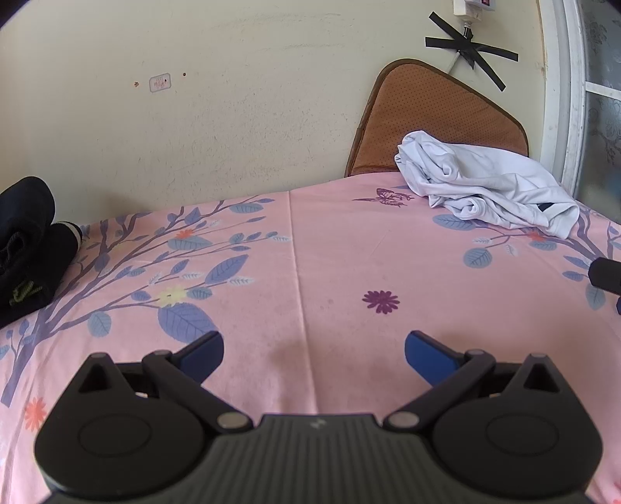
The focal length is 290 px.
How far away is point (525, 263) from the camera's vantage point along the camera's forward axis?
218mm

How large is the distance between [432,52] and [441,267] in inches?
14.81

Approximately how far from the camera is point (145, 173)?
0.371 m

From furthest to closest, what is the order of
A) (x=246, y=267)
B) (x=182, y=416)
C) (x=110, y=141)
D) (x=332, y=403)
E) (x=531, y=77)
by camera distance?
(x=531, y=77) > (x=110, y=141) > (x=246, y=267) > (x=332, y=403) > (x=182, y=416)

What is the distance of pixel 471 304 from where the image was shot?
0.185 meters

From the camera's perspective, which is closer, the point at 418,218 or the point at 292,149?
the point at 418,218

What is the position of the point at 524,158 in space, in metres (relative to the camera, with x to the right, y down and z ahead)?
(0.293, -0.151, 0.311)

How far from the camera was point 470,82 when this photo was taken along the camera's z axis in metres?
0.380

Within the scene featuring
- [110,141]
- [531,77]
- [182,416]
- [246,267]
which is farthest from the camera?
[531,77]

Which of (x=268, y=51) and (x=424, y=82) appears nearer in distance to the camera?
(x=268, y=51)

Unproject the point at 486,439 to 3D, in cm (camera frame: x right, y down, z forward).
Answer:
(3.7, 3.9, 4.7)

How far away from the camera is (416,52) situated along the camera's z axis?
0.345 m

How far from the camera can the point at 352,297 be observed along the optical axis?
20.6 centimetres

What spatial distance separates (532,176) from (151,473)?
43.2 cm

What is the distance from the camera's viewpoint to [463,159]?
1.059 ft

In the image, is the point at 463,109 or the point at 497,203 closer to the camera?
the point at 497,203

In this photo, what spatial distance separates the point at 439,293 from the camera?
20.0cm

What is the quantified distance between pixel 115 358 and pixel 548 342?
0.303 m

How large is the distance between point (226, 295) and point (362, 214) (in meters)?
0.174

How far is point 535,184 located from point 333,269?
284mm

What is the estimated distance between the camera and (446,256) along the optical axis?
0.241m

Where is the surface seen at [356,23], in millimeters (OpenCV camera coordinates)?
(57, -355, 310)

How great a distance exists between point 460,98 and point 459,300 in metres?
0.383
